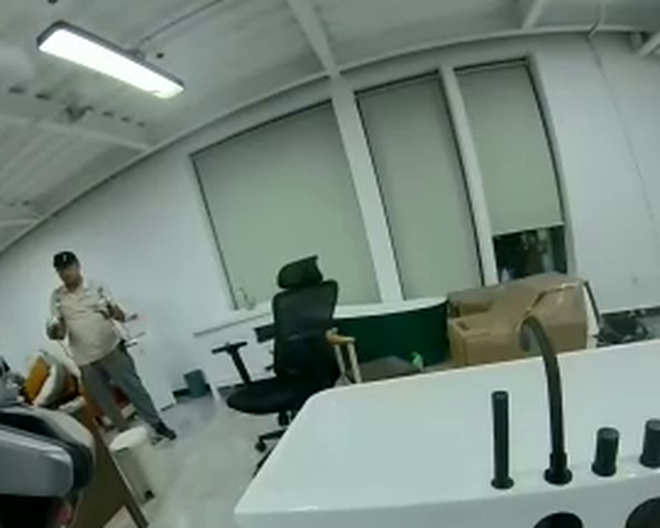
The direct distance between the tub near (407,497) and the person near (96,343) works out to 278.4 cm.
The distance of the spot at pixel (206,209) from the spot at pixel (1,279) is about 346.6 cm.
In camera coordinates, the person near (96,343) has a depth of 256.5 cm.
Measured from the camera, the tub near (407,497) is 60.0 cm away.
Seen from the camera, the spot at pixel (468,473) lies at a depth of 63.7 cm.
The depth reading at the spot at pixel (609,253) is 315.0 cm.
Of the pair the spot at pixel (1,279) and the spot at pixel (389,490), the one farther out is the spot at pixel (1,279).
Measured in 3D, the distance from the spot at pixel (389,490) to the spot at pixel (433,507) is 10.4 cm.
